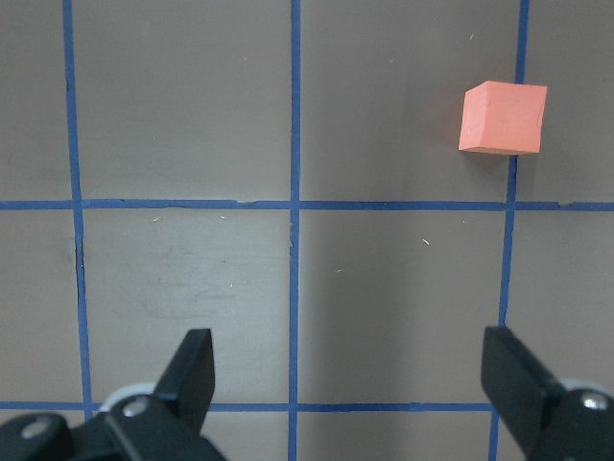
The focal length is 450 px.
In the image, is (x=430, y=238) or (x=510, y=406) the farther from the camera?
(x=430, y=238)

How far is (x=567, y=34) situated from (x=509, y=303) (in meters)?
0.301

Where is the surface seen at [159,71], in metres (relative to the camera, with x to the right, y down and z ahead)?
(-0.166, -0.169, 0.480)

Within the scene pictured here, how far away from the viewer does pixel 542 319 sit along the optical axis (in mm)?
520

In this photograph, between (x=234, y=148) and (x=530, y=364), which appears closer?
(x=530, y=364)

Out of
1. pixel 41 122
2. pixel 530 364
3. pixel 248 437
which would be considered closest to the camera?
pixel 530 364

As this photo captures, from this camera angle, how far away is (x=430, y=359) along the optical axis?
1.721ft

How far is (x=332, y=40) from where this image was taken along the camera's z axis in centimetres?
47.9

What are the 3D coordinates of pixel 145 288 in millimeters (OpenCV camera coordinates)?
(-193, 68, 510)

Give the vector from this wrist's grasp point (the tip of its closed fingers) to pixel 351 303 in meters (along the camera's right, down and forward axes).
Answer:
(0.031, 0.046, 0.356)

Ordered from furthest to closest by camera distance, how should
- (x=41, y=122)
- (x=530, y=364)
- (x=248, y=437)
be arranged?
(x=248, y=437), (x=41, y=122), (x=530, y=364)

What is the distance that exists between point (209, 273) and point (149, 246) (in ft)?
0.242

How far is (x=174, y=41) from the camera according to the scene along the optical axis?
1.564 feet

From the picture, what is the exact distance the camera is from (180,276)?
0.509m

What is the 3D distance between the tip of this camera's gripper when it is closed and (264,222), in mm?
353

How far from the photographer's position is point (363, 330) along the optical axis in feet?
1.705

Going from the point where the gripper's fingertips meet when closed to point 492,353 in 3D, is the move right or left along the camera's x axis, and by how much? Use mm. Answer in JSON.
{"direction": "right", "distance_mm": 43}

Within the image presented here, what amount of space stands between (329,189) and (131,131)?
22.5 cm

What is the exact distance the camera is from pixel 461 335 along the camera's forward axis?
52.2 cm

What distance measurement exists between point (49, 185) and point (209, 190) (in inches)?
6.95

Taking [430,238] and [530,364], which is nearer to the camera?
[530,364]

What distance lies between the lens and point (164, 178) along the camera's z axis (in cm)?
49.5

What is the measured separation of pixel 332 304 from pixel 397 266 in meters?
0.086

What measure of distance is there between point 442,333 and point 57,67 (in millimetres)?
518

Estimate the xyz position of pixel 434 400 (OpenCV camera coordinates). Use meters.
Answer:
(0.141, 0.204, 0.531)

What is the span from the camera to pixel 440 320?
1.702ft

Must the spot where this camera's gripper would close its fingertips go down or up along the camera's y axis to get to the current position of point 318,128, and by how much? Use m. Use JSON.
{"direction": "up", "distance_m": 0.149}
